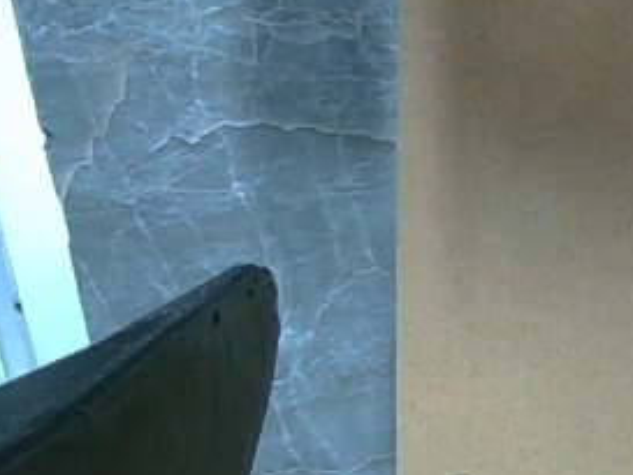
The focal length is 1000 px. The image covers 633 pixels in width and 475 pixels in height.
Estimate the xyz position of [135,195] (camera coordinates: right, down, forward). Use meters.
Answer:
(-0.031, -0.008, 0.195)

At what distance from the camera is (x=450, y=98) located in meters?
0.167

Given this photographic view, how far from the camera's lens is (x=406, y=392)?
0.197 meters

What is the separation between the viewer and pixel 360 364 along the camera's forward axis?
7.89 inches

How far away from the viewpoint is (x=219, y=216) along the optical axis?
0.192m

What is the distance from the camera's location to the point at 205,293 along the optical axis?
0.135 m

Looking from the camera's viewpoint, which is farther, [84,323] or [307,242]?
[84,323]

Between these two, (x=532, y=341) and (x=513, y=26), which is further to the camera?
(x=532, y=341)

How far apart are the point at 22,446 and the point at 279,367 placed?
0.379ft

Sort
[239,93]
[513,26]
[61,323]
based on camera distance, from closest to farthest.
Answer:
[513,26] < [239,93] < [61,323]

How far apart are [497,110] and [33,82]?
8.1 cm

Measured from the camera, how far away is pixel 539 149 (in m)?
0.166

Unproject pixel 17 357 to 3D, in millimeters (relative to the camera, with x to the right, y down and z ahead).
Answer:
(-66, 27, 259)

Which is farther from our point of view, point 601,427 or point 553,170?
point 601,427

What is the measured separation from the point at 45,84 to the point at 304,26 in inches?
1.93

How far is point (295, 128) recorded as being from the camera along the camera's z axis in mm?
179

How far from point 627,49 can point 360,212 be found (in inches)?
2.23

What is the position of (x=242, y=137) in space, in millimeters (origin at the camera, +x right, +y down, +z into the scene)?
(-12, -18, 183)

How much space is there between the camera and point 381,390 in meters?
0.202

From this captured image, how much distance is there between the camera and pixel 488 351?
0.188 m

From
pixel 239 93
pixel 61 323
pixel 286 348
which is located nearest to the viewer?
pixel 239 93

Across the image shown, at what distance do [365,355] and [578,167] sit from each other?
0.058 m

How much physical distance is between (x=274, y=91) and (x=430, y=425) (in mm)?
72
